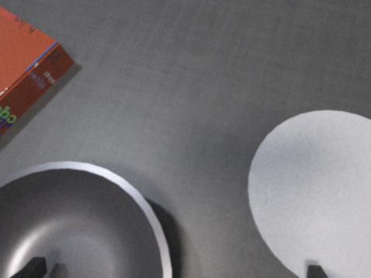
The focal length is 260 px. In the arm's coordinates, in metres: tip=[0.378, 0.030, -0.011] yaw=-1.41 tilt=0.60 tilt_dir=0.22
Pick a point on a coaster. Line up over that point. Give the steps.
Coaster: pixel (343, 198)
Spot straight below the gripper: (178, 266)
Offset right in the image ≈ 0.077 m
Offset up in the image ≈ 0.031 m
Image right, in the arm's axes = (cos(yaw), sin(yaw)) = (cos(-1.41), sin(-1.41)) = (0.160, -0.987)
Image up, in the arm's axes = (-sin(yaw), cos(yaw)) = (0.987, 0.160)
Move = offset right × image right + offset up × image up = 0.077 × (0.160, -0.987) + 0.031 × (0.987, 0.160) = (0.043, -0.071) m
Goal = tip + move = (0.378, 0.030) + (0.043, -0.071) = (0.421, -0.041) m
Length of the move = √(0.043² + (-0.071)²) = 0.083 m
Lined up already (within 0.02 m)? 0.083 ≥ 0.02, so no
